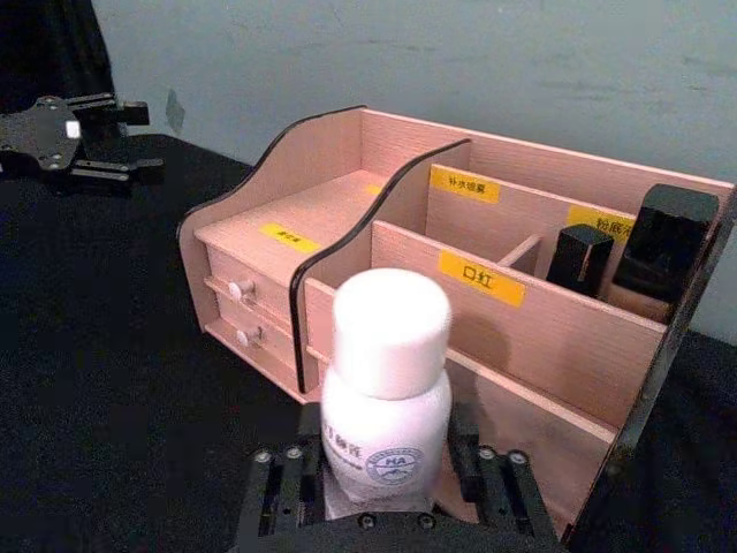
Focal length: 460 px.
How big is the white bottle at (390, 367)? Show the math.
True size ≈ 7.3 cm
Opposite edges: (374, 500), (403, 270)
Size in pixels = √((403 − 374)² + (500 − 270)²) = 232 px
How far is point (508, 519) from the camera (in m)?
0.118
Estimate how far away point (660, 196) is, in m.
0.199
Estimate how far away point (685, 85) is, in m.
0.304
